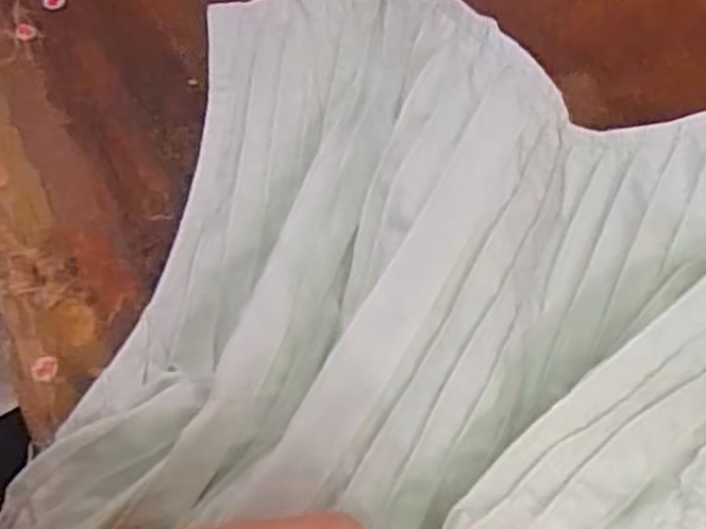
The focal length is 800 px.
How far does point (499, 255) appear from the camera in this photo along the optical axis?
12.04 inches

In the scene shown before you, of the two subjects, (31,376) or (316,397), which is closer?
(316,397)

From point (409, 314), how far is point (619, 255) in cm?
10.5

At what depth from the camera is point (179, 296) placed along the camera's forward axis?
32.6 centimetres

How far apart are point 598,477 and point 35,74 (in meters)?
0.312

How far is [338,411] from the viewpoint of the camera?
275 mm

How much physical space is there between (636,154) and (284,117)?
0.524ft

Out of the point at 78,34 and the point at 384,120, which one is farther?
the point at 78,34

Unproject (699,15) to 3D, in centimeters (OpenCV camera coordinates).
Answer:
(18.4, -13.3, 40.8)

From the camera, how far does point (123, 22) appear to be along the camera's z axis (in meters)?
0.402

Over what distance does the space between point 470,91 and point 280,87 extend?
0.317 feet

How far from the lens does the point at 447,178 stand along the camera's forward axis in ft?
0.998

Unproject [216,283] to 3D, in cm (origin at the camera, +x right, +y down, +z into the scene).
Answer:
(-5.6, 0.7, 33.1)

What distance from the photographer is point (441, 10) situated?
0.356 m

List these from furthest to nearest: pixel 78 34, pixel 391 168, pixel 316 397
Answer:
pixel 78 34 > pixel 391 168 > pixel 316 397

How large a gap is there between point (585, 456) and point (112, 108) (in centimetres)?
26.1

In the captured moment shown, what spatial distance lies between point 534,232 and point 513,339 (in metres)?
0.045

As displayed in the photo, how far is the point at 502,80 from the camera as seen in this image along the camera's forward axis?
12.95 inches

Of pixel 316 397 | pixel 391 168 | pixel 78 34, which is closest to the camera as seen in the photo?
pixel 316 397

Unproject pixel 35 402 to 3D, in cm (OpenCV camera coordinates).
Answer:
(-12.3, 5.2, 31.8)

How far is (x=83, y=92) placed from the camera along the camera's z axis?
38.6 cm

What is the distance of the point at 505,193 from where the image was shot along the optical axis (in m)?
0.309
